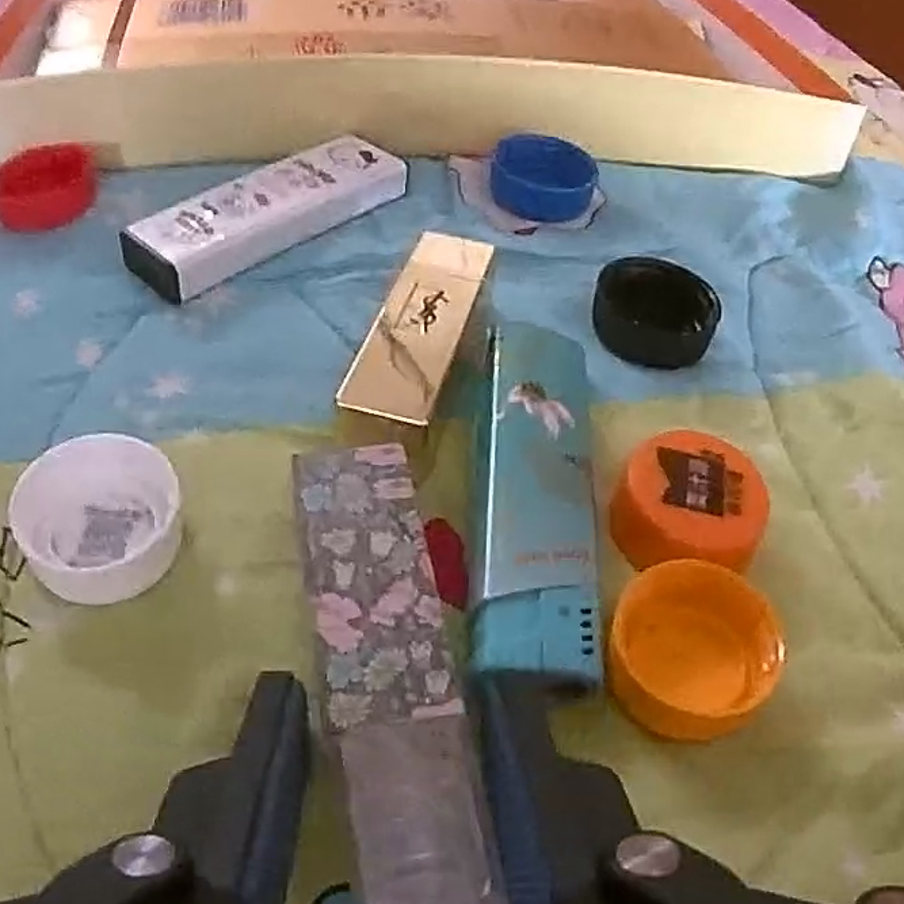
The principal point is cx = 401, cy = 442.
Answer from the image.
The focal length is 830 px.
Camera-frame coordinates of the orange caps (x right, y down, z forward), in metres?
(0.049, 0.028, 0.130)

